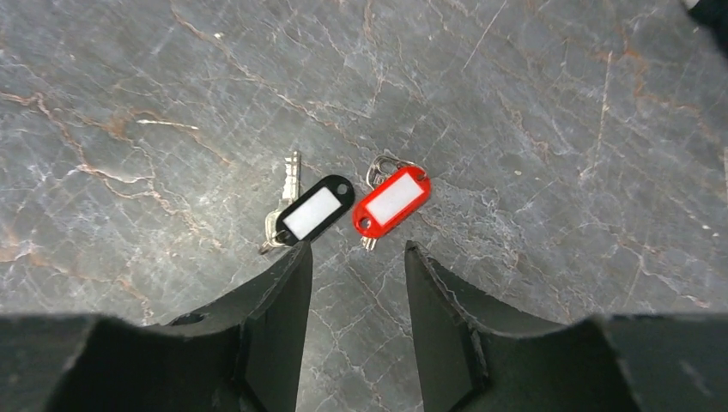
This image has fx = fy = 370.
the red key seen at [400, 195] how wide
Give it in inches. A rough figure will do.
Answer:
1 inch
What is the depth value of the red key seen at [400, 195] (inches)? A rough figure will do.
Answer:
8 inches
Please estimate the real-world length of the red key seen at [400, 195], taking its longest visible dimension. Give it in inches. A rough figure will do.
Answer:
2 inches
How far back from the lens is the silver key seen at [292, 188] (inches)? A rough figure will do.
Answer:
8 inches
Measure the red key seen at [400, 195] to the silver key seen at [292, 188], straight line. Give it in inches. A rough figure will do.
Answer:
2 inches
